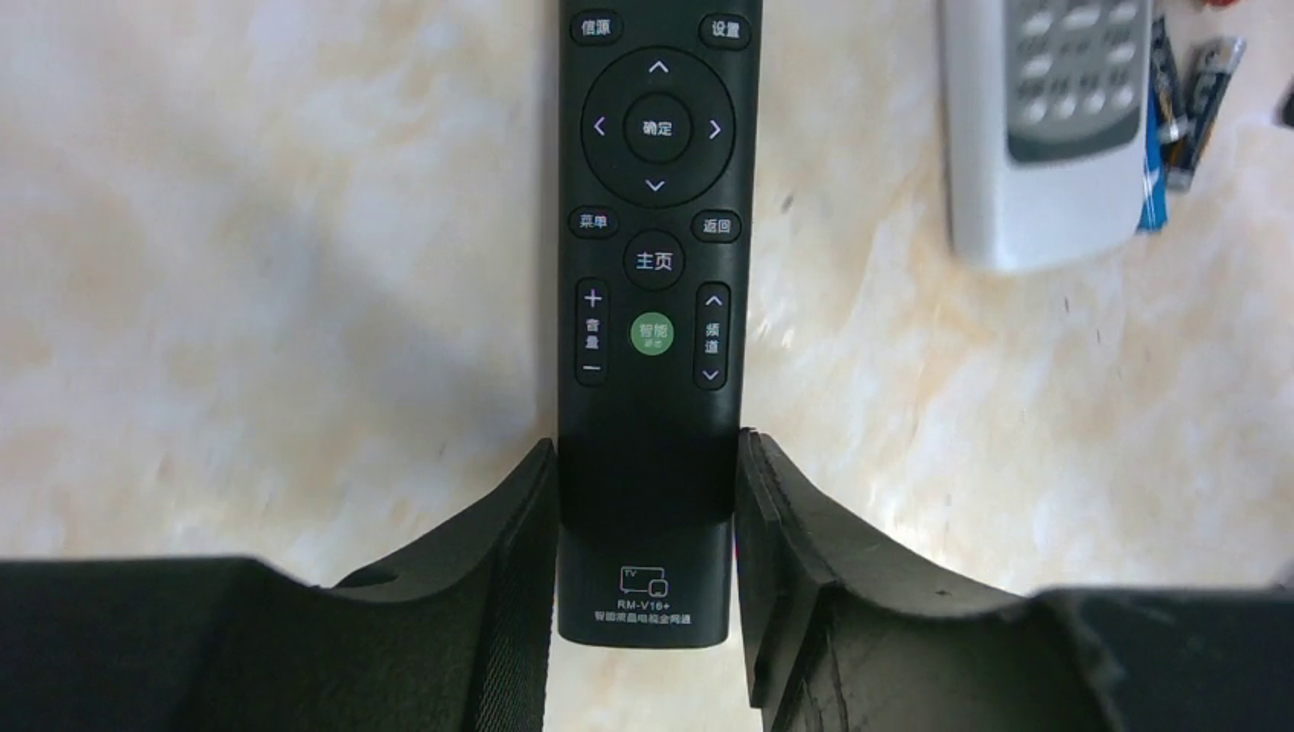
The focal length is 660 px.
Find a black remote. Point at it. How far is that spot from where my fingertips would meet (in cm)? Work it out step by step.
Where the fingertips would meet: at (657, 452), depth ~ 14.9 cm
Black remote: at (663, 54), depth ~ 12.4 cm
Forward = object depth - fingertip depth = 12.4 - 14.9 = -2.5 cm
Right of the fingertips ~ 0.1 cm
Down from the fingertips ~ -7.8 cm
Distance = sqrt(forward**2 + right**2 + down**2) = sqrt((-2.5)**2 + 0.1**2 + (-7.8)**2) = 8.2 cm
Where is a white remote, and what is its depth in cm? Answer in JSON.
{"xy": [1044, 57], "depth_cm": 15.3}
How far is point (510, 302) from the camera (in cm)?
14.3
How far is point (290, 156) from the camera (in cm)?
12.3
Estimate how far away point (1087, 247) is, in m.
0.173
